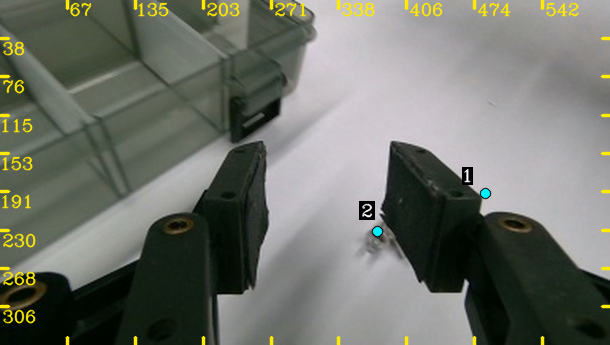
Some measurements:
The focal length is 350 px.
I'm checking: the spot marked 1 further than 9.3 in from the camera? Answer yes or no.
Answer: No.
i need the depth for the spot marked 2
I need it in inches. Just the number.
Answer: 5.5
